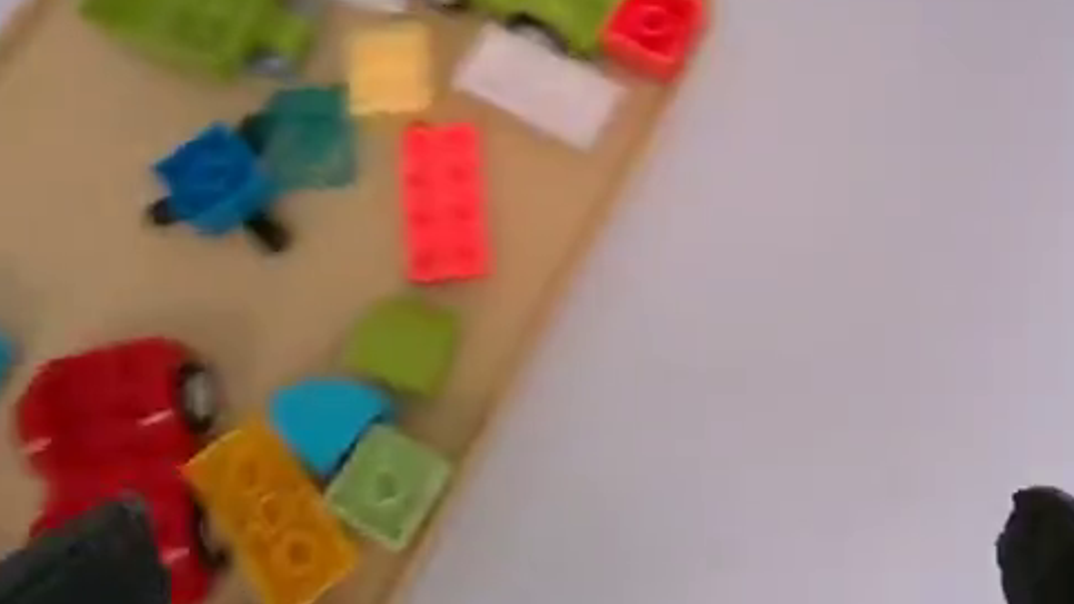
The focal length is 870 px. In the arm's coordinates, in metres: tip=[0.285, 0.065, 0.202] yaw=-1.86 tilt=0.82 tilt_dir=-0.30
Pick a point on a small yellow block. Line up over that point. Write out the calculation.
Small yellow block: pixel (288, 540)
Where the gripper would land: (580, 549)
Gap right in the picture ≈ -0.100 m
Gap up in the picture ≈ 0.003 m
Picture right, in the arm's axes = (cos(yaw), sin(yaw)) = (cos(-1.86), sin(-1.86)) = (-0.285, -0.958)
Picture up, in the arm's axes = (-sin(yaw), cos(yaw)) = (0.958, -0.285)
Move = gap right × picture right + gap up × picture up = -0.100 × (-0.285, -0.958) + 0.003 × (0.958, -0.285) = (0.031, 0.095) m
New position = tip + move = (0.285, 0.065) + (0.031, 0.095) = (0.316, 0.160) m
Length of the move = √(0.031² + 0.095²) = 0.100 m
Lined up before moving (within 0.02 m)? 0.100 ≥ 0.02, so no
